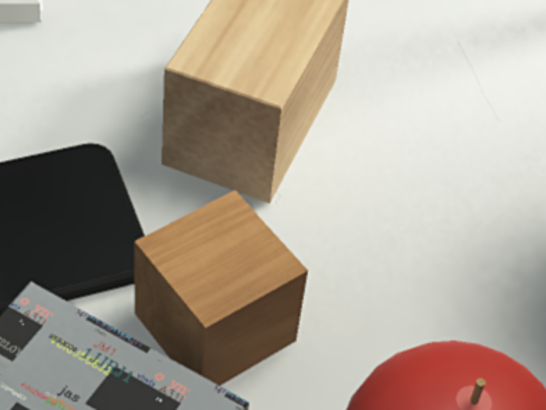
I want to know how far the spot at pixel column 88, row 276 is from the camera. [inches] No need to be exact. Approximately 19 inches.
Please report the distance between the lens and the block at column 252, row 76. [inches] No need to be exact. That's 19 inches.
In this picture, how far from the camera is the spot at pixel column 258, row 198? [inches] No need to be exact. It's roughly 20 inches from the lens.
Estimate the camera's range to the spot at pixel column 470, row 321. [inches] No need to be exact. It's roughly 19 inches from the lens.
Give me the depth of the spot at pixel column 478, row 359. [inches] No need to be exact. Its depth is about 16 inches.
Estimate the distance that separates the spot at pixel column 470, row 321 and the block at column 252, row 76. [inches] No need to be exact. Around 5 inches, point to point.
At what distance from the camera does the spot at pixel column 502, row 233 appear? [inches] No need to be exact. It's roughly 20 inches from the lens.
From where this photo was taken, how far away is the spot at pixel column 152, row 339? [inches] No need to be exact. The spot at pixel column 152, row 339 sits about 18 inches away.
